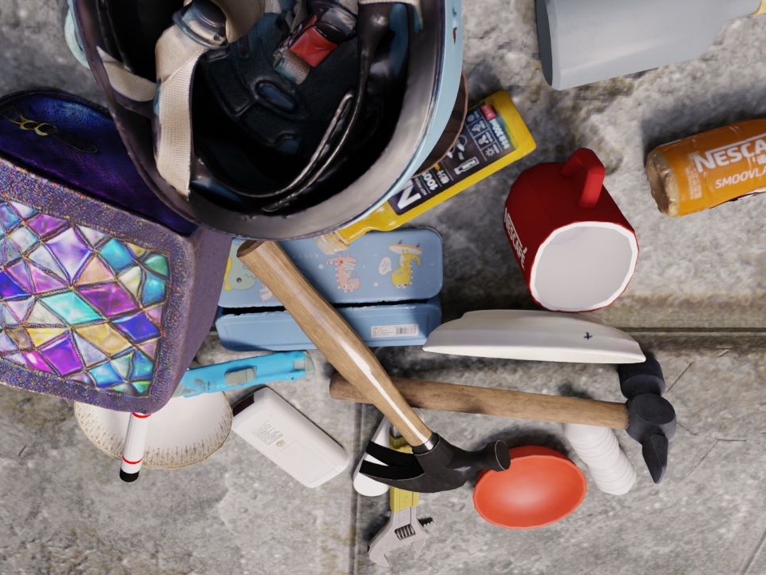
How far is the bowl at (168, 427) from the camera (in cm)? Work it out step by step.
Edge pixels: (79, 426), (232, 415)
Actual span ≈ 14.8 cm
Apparent span = √((232 - 79)² + (426 - 415)²) = 153 px
Focal length ≈ 730 px
Depth = focal length × actual span / apparent span = 730 × 14.8 / 153 = 70.6 cm
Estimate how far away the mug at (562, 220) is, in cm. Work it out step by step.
Edge pixels: (540, 163), (601, 308)
Actual span ≈ 12.4 cm
Apparent span = √((601 - 540)² + (308 - 163)²) = 157 px
Depth = focal length × actual span / apparent span = 730 × 12.4 / 157 = 57.7 cm
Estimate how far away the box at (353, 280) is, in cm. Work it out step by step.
Edge pixels: (221, 295), (442, 284)
Actual span ≈ 19.8 cm
Apparent span = √((442 - 221)² + (295 - 284)²) = 221 px
Depth = focal length × actual span / apparent span = 730 × 19.8 / 221 = 65.4 cm
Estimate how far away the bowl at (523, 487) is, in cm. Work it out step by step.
Edge pixels: (474, 487), (587, 487)
Actual span ≈ 12.4 cm
Apparent span = 587 - 474 = 113 px
Depth = focal length × actual span / apparent span = 730 × 12.4 / 113 = 80.1 cm
